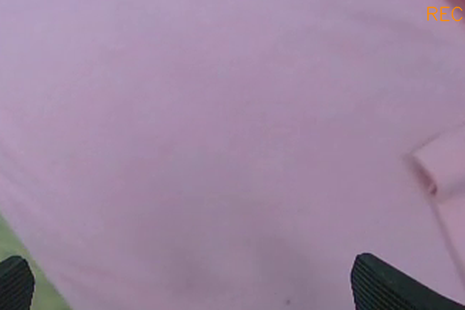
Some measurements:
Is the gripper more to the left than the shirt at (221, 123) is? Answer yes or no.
yes
